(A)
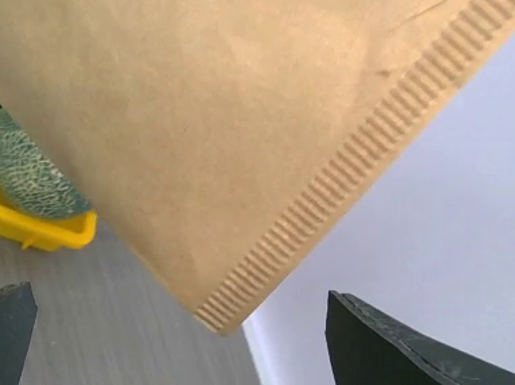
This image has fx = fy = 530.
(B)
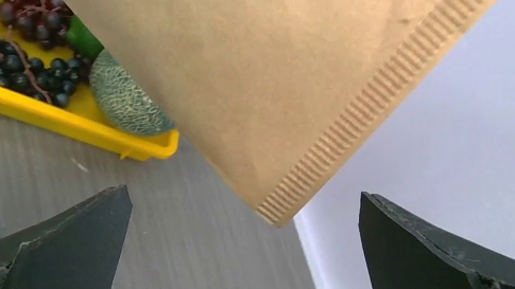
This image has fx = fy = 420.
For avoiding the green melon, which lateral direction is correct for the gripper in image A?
right

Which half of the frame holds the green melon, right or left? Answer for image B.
left

